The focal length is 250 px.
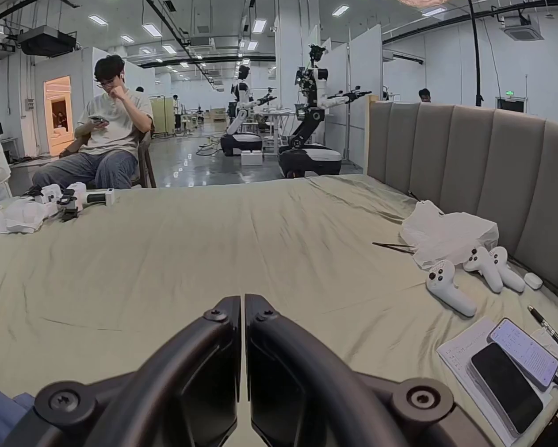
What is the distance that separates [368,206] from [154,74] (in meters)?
7.622

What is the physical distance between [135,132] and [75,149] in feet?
1.479

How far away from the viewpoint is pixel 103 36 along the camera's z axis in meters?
4.674

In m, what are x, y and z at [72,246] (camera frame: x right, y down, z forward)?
(-0.541, 0.081, 0.517)

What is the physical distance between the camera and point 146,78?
5.751 meters

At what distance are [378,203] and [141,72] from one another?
25.574 feet

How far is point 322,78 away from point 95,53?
661.4 cm

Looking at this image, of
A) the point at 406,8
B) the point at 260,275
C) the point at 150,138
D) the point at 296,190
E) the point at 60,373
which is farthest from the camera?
the point at 406,8

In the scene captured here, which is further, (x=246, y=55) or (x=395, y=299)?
(x=246, y=55)

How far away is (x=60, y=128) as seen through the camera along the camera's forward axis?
493.1 cm

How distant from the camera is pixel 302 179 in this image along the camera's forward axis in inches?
44.07

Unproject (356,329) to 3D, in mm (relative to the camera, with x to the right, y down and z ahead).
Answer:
(125, 170, 371)

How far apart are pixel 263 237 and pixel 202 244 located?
153 millimetres

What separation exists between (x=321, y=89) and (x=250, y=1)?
17.565 feet

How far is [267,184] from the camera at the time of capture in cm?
105.3

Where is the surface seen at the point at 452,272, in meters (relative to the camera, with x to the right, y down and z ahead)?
(0.331, 0.103, 0.407)

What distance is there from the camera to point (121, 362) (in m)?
0.276

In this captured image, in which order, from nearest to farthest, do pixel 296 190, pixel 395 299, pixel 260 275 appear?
pixel 395 299 → pixel 260 275 → pixel 296 190

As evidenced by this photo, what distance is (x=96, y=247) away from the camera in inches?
20.75

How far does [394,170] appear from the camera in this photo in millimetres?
948

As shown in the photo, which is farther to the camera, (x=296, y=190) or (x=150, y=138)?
(x=150, y=138)

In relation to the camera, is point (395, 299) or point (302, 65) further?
point (302, 65)

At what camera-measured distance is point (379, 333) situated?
1.181 feet
